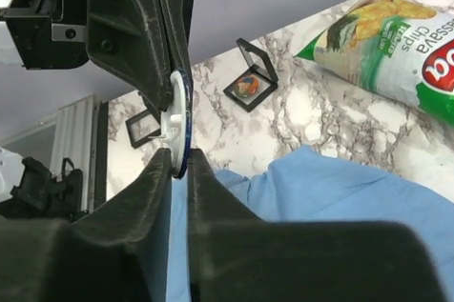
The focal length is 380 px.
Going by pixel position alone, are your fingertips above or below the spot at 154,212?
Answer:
Above
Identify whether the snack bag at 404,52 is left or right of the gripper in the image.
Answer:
Right
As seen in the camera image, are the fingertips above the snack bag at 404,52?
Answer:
No
